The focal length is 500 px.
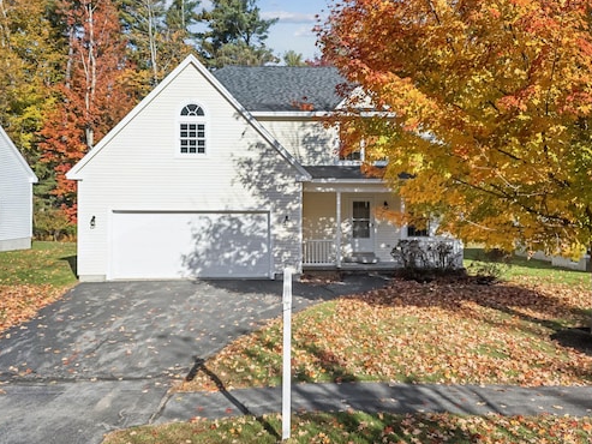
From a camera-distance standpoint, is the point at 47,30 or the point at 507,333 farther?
the point at 47,30

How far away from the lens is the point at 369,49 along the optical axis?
9896 millimetres

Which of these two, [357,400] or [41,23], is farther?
[41,23]

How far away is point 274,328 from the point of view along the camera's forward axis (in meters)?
10.5

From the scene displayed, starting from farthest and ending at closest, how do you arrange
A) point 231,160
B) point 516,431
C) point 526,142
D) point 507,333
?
point 231,160
point 507,333
point 526,142
point 516,431

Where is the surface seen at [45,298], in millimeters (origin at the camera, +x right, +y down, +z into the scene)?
(-6886, 2089, 13552)

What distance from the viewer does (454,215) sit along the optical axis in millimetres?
11575

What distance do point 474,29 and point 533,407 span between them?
19.9 ft

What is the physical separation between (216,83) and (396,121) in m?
7.86

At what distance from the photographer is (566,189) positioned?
8687mm

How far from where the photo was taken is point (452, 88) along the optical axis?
29.7 ft

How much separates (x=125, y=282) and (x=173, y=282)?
1.54 meters

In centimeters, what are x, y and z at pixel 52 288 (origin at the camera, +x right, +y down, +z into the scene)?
(-728, 199, 1475)

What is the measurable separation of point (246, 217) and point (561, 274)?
11832 millimetres

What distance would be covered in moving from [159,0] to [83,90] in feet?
46.4

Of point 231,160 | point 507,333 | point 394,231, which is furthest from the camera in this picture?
point 394,231

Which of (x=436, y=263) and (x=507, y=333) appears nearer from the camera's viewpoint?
(x=507, y=333)

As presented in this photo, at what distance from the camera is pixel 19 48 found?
33864 millimetres

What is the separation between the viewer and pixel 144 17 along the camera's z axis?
4087cm

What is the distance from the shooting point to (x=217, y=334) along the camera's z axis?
10.4 metres

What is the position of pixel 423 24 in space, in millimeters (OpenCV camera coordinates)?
(2367, -3687, 9379)

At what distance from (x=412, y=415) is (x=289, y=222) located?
35.1 ft

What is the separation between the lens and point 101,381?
7.81 meters
